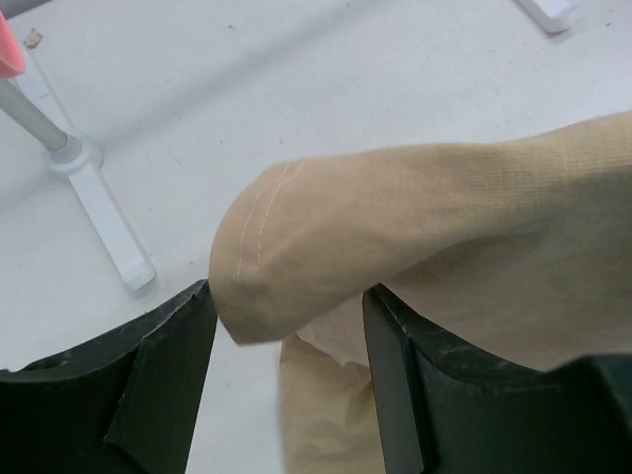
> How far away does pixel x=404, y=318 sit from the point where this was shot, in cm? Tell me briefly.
The camera sees pixel x=404, y=318 at a depth of 10.5 cm.
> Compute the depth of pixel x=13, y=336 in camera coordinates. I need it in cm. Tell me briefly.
The picture puts pixel x=13, y=336 at a depth of 42.9 cm.
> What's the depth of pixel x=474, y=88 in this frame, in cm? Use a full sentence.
Seen from the camera, pixel x=474, y=88 lies at a depth of 49.1 cm.
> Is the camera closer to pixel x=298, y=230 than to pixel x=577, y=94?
yep
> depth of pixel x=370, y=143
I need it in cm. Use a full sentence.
The distance between the camera and pixel x=370, y=143 comes out to 47.7 cm.
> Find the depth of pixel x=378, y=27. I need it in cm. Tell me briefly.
The range from the camera to pixel x=378, y=27 is 52.3 cm.
